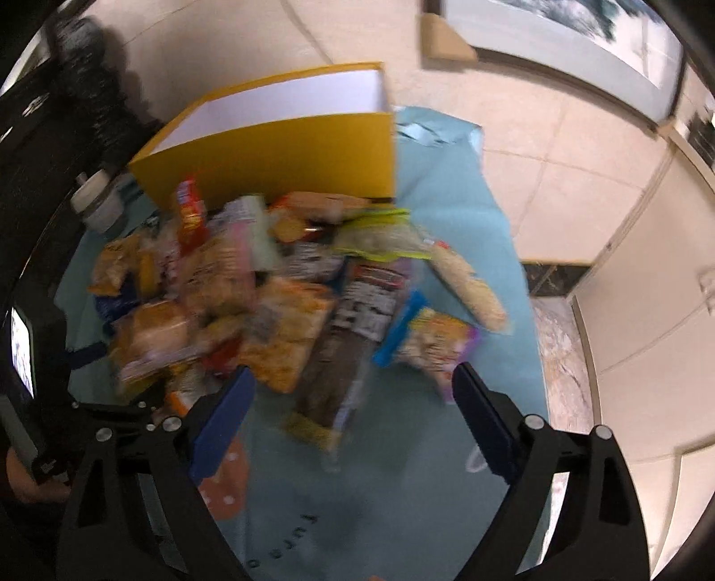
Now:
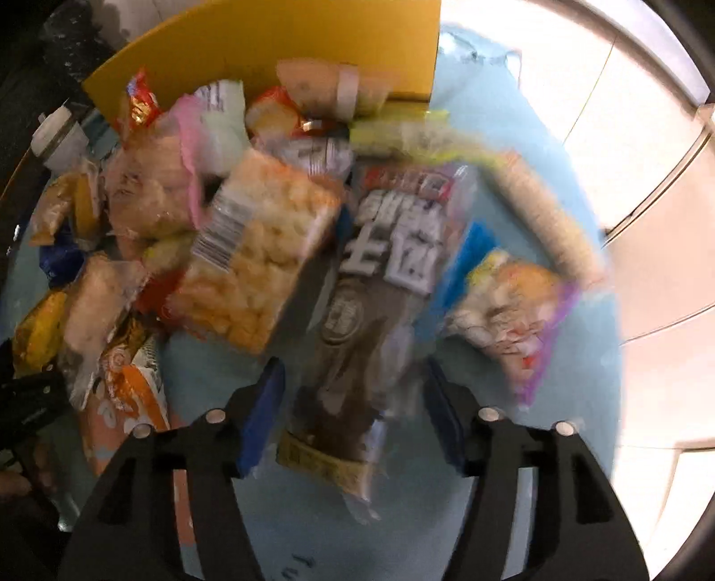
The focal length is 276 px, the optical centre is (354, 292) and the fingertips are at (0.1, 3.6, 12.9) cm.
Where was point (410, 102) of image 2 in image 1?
[379, 202]
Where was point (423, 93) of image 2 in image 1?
[387, 196]
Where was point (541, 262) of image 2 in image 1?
[461, 314]
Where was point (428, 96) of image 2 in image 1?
[392, 197]
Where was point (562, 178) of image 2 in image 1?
[490, 246]
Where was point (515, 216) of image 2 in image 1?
[446, 285]
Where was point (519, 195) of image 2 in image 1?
[445, 273]
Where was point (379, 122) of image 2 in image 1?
[357, 228]
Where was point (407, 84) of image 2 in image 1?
[376, 192]
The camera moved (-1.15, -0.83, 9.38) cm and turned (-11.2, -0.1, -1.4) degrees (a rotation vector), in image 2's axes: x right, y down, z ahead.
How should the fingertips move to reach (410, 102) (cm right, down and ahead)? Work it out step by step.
Match in image 1: (379, 202)
Lens distortion: too large to triangulate
Depth by eye ~ 15.8 cm
Right of the camera ~ 3.9 cm
Down from the camera ~ -13.5 cm
Offset = (right, down, depth) - fingertips = (3.9, -13.5, 15.8) - (0.1, 3.6, 12.9) = (3.8, -17.1, 2.9) cm
Between the fingers? no
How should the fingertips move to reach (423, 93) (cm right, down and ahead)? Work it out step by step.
Match in image 1: (387, 196)
Lens distortion: too large to triangulate
Depth by eye ~ 14.9 cm
Right of the camera ~ 4.7 cm
Down from the camera ~ -13.8 cm
Offset = (right, down, depth) - fingertips = (4.7, -13.8, 14.9) - (0.1, 3.6, 12.9) = (4.6, -17.4, 2.0) cm
Between the fingers? no
